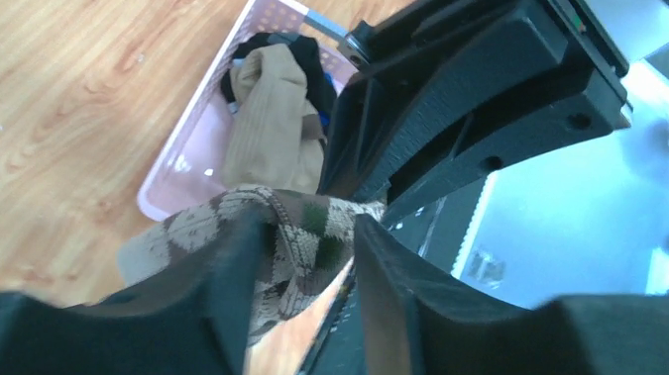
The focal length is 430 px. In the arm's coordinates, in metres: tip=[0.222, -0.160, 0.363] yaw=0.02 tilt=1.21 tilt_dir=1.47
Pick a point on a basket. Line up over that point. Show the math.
Basket: at (181, 183)
Spot straight below the gripper: (302, 215)
Gap right in the image ≈ -0.036 m
Gap up in the image ≈ 0.099 m
Image right, in the arm's axes = (cos(yaw), sin(yaw)) = (cos(0.02), sin(0.02)) = (1.000, 0.020)
Image up, in the arm's axes = (-sin(yaw), cos(yaw)) = (-0.020, 1.000)
Move = gap right * image right + gap up * image up = -0.036 * (1.000, 0.020) + 0.099 * (-0.020, 1.000) = (-0.038, 0.098) m
Goal = tip + move = (0.222, -0.160) + (-0.038, 0.098) = (0.184, -0.062) m
Distance to move = sqrt((-0.038)^2 + 0.098^2) = 0.105 m
Lined up before moving (within 0.02 m)? 0.105 >= 0.02, so no
